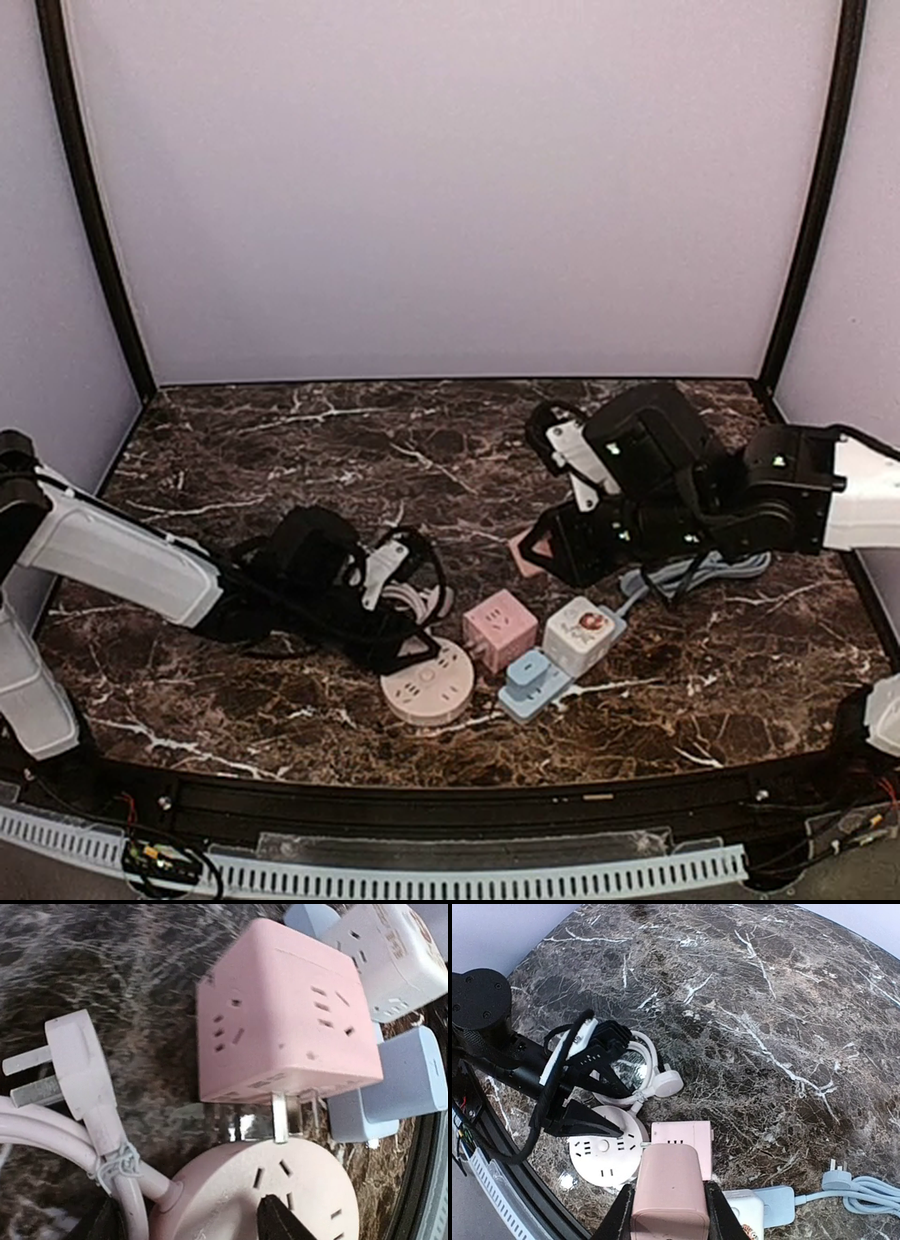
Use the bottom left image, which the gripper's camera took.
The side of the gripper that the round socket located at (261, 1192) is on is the right.
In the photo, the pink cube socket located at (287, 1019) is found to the right of the gripper.
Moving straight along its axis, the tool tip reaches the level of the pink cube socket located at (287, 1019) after 2.1 cm.
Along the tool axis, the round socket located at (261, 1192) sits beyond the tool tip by 0.6 cm.
